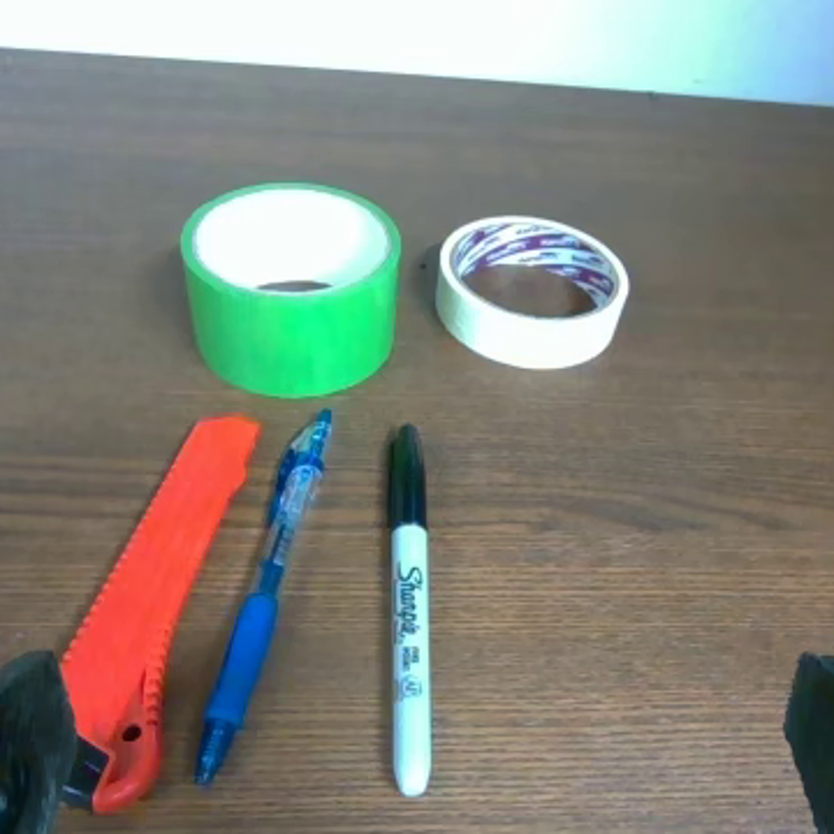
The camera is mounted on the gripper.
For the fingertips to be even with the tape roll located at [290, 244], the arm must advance 28.7 cm.
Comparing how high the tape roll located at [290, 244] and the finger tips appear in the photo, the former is higher.
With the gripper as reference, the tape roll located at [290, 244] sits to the left.
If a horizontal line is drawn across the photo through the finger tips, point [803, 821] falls below it.
